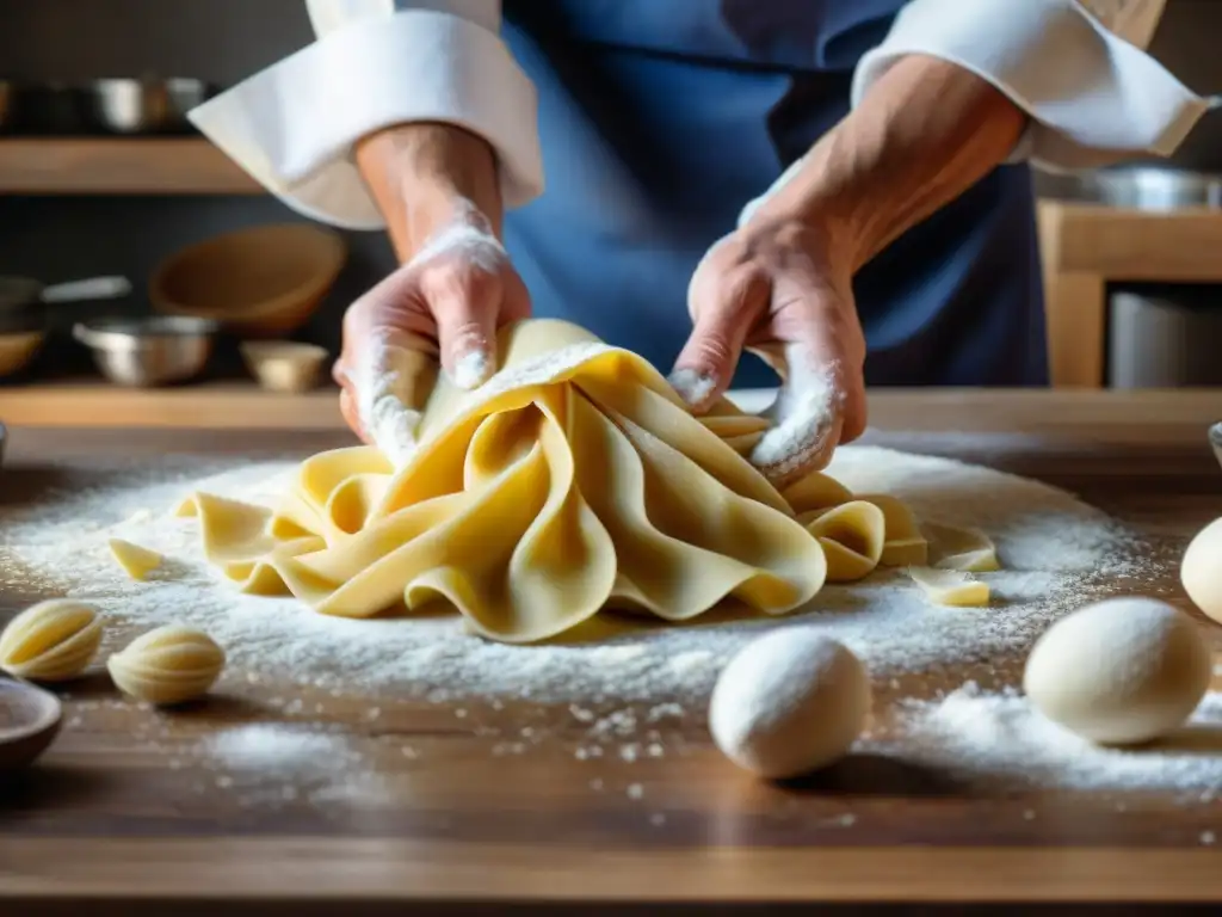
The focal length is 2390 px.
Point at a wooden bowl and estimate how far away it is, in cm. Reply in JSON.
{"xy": [252, 278], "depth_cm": 268.7}
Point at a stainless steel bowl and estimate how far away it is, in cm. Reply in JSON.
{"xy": [148, 348], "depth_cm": 237.2}
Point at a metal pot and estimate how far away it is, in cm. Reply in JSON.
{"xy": [146, 104], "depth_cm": 250.7}
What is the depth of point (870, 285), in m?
1.805
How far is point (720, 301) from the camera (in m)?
1.460
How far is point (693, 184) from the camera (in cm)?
179.6
